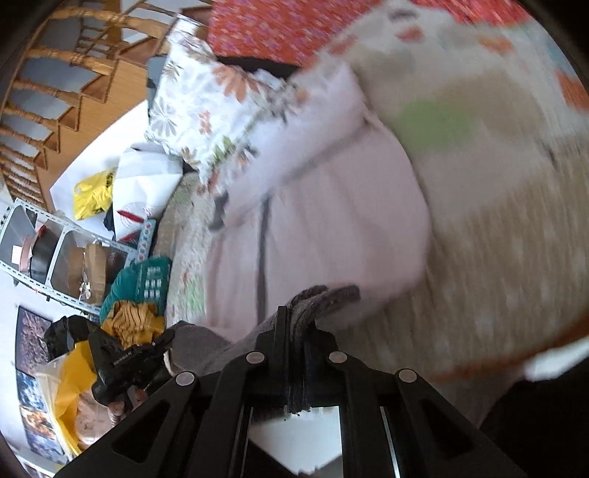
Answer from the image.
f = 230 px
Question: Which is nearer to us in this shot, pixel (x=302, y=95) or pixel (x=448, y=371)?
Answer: pixel (x=448, y=371)

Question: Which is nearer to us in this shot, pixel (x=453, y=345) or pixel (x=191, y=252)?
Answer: pixel (x=453, y=345)

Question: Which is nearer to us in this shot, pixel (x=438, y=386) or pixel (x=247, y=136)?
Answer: pixel (x=438, y=386)

